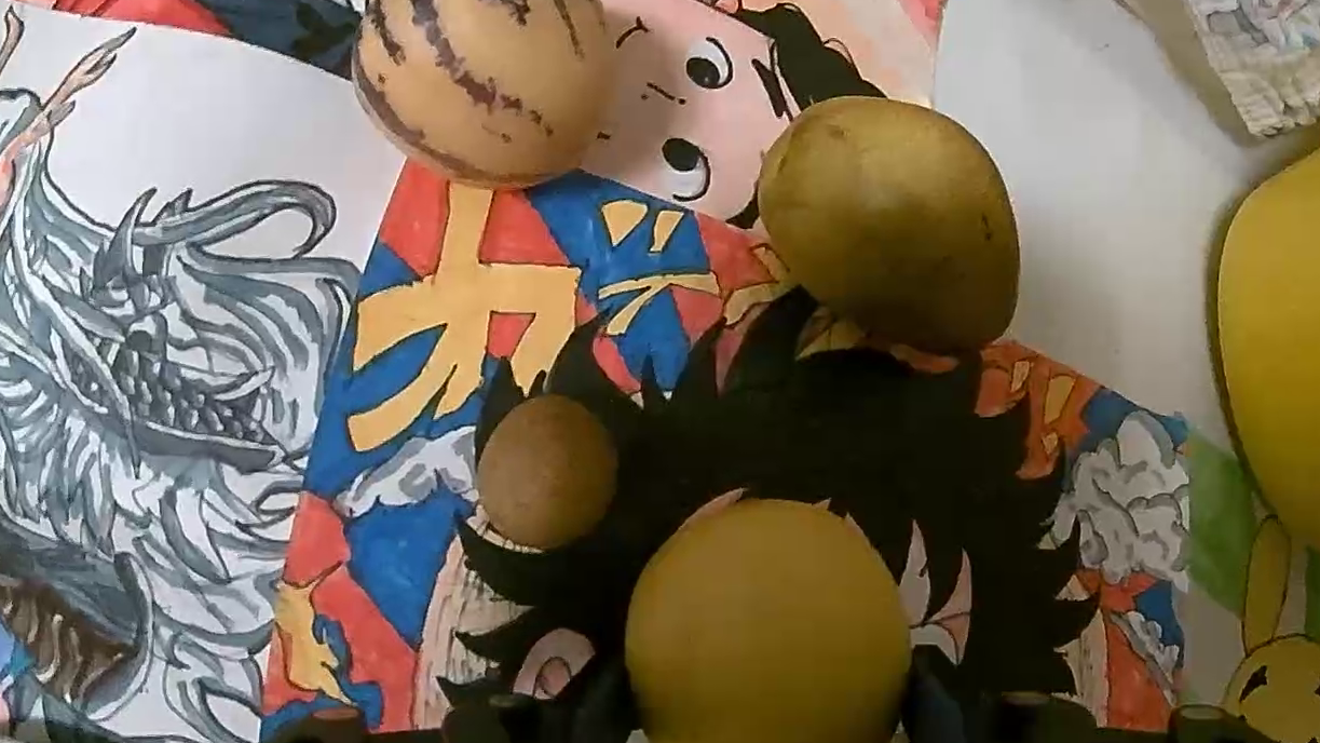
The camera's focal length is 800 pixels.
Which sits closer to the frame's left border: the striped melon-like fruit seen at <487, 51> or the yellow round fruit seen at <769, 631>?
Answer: the striped melon-like fruit
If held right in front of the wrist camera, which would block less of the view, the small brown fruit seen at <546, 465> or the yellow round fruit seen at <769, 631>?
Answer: the small brown fruit
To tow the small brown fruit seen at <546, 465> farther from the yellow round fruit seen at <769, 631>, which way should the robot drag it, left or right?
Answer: left
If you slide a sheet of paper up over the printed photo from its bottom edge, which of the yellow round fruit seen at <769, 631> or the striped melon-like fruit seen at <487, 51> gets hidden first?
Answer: the yellow round fruit
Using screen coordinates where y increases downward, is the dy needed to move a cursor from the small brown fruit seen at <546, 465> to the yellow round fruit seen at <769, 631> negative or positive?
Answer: positive
